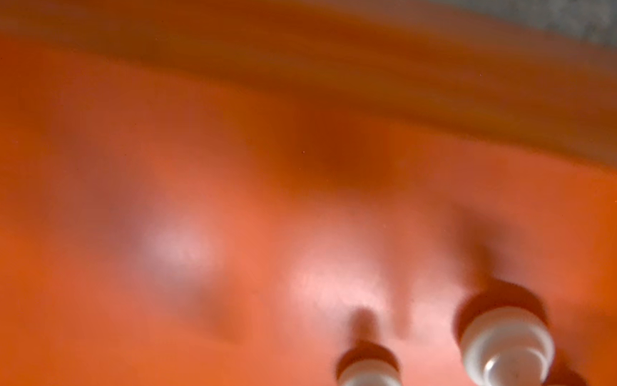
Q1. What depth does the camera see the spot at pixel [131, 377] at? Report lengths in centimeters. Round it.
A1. 12 cm.

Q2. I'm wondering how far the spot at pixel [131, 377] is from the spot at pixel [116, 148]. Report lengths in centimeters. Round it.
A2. roughly 5 cm

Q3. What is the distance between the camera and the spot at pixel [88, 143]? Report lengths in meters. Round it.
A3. Approximately 0.09 m.

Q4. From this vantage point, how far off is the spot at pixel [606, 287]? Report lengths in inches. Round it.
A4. 4 in or so.

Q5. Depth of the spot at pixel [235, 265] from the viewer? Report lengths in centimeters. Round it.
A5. That's 10 cm.

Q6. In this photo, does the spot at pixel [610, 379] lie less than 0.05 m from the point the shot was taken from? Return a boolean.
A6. false

